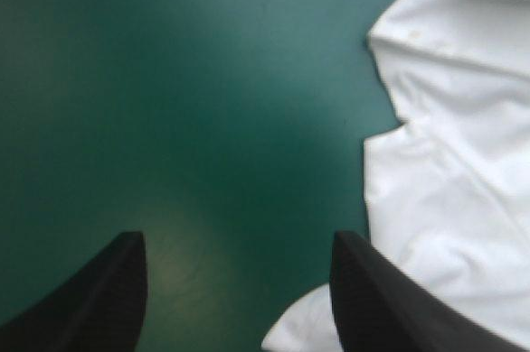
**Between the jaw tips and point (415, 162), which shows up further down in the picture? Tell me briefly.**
The jaw tips are further down in the picture.

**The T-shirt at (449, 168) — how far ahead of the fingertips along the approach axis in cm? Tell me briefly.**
I'd say 13.2 cm.

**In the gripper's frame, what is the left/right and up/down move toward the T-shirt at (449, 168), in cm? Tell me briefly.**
It's 12.0 cm to the right and 3.1 cm down.

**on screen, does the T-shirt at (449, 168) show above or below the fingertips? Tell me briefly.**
The T-shirt at (449, 168) appears above the fingertips in the image.

